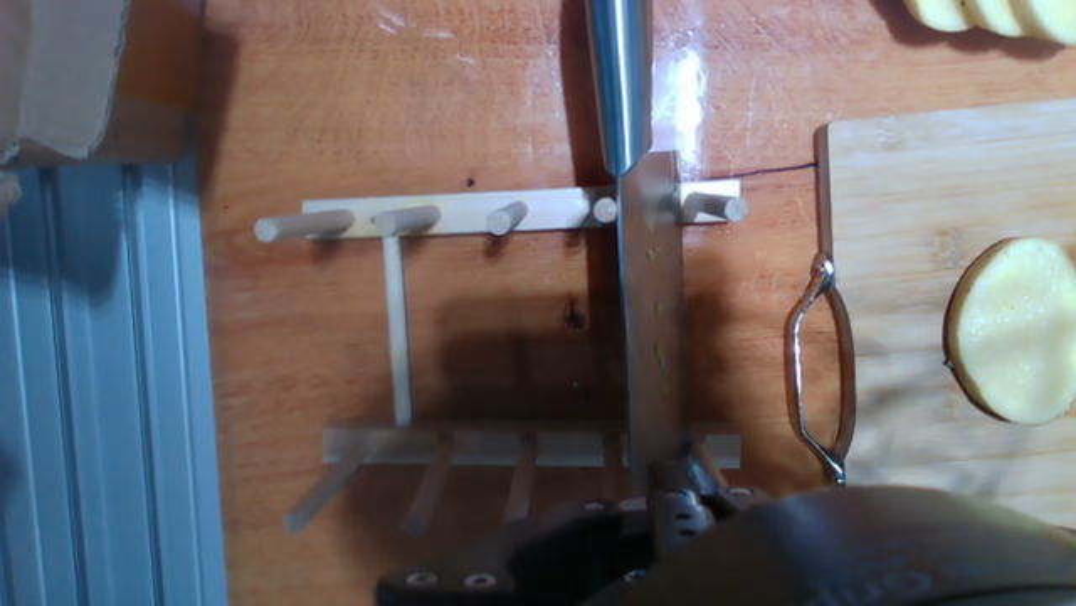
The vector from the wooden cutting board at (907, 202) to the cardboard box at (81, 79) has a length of 34.0 centimeters.
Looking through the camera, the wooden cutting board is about 35.7 centimeters away.
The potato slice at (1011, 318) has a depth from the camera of 34.8 centimeters.
